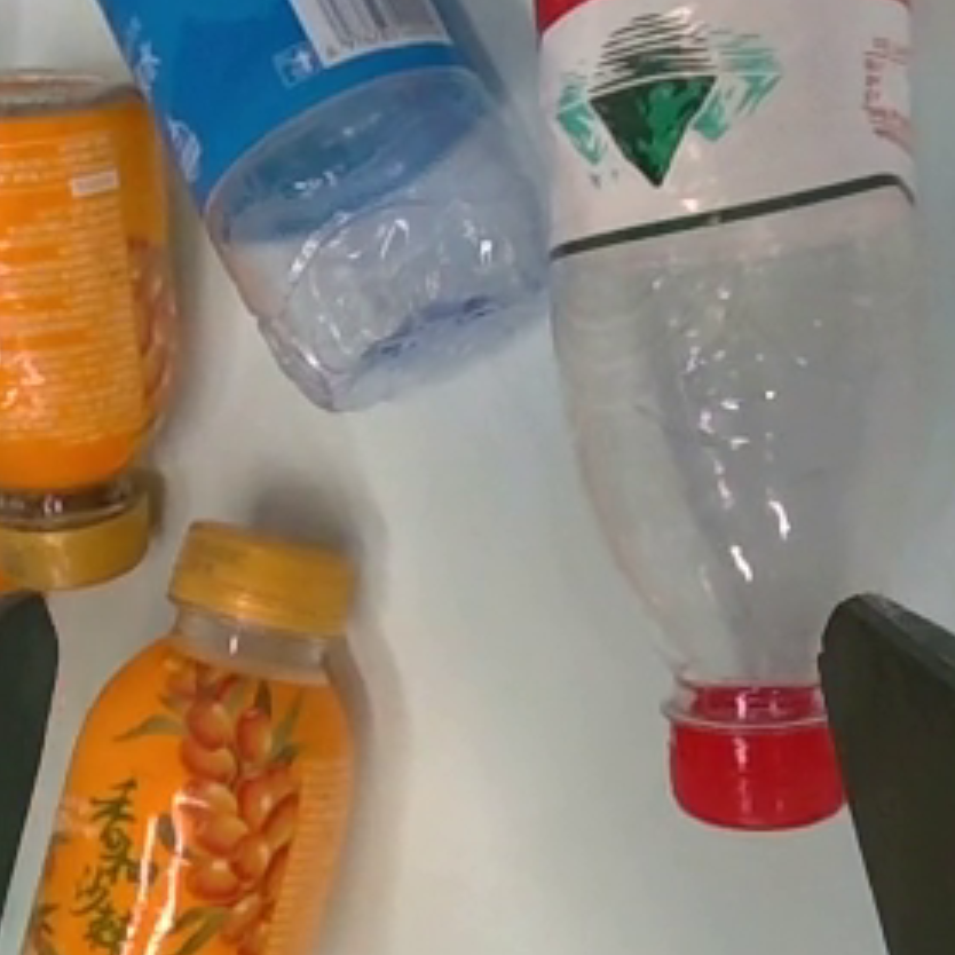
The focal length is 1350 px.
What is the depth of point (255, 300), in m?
0.259
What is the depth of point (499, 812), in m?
0.308
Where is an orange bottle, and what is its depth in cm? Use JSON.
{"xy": [204, 812], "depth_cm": 27.6}
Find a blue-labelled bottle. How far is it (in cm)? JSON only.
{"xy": [348, 159], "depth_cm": 24.5}
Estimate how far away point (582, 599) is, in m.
0.291
